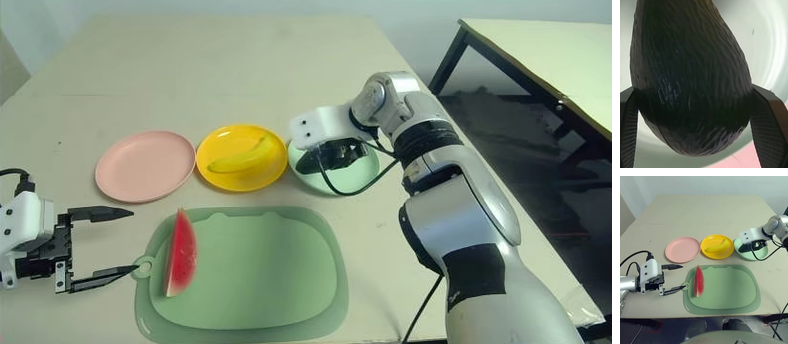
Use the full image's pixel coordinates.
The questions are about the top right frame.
**I'd like the distance from the camera to the dark green avocado located at (686, 63). Reply in plain English.**
It's about 0.091 m away.

**What's the front-to-back distance from the spot at pixel (747, 55) to the spot at pixel (722, 167), relative to the camera? Reply in plain English.**
Roughly 0.080 m farther from the camera.

**The spot at pixel (746, 121) or the spot at pixel (753, 41): which one is nearer the camera? Reply in plain English.**
It's the spot at pixel (746, 121).

**How far is the spot at pixel (658, 91) from where the picture was taken? Reply in plain English.**
Maybe 0.094 m.

**For this image, determine the depth of the spot at pixel (707, 68). Reply in plain English.**
Roughly 0.093 m from the viewpoint.

